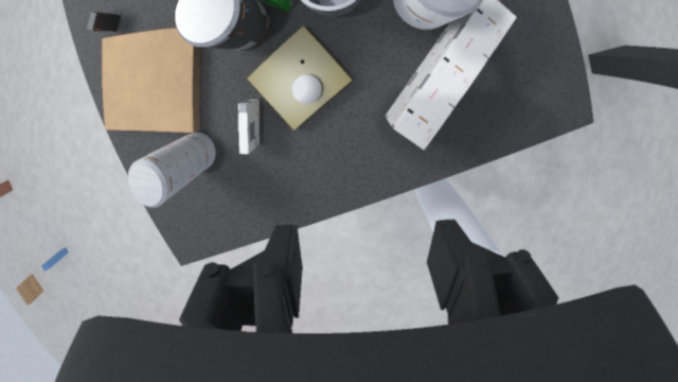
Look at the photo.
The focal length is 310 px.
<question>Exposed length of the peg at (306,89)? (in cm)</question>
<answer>0.8 cm</answer>
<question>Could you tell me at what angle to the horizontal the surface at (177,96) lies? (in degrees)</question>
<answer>0 degrees</answer>
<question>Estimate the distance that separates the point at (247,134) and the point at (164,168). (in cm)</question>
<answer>10.3 cm</answer>
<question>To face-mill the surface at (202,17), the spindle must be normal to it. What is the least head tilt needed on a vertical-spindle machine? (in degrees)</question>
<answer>0 degrees</answer>
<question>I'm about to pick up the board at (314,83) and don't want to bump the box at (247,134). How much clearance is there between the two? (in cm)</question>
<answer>1.1 cm</answer>
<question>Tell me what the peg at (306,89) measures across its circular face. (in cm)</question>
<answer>3.4 cm</answer>
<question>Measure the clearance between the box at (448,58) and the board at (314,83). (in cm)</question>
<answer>5.8 cm</answer>
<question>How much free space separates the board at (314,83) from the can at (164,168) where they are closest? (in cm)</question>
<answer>9.7 cm</answer>
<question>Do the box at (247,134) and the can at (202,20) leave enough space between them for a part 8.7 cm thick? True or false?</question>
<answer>False</answer>
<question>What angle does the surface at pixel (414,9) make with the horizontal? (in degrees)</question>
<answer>90 degrees</answer>
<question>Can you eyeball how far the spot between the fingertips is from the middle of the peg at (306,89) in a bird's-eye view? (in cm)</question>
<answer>6.7 cm</answer>
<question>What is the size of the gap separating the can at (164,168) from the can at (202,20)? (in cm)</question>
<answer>12.0 cm</answer>
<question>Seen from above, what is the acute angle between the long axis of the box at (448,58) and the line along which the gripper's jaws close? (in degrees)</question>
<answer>56 degrees</answer>
